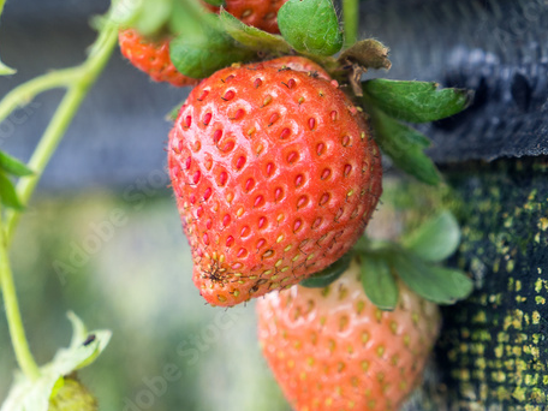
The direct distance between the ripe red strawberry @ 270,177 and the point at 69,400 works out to six centimetres.
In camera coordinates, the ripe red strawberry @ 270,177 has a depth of twenty centimetres.
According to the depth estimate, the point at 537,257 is twenty-two centimetres from the camera.
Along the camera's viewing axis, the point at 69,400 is twenty-two centimetres out.
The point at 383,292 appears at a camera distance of twenty-two centimetres.
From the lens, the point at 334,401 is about twenty-three centimetres away.
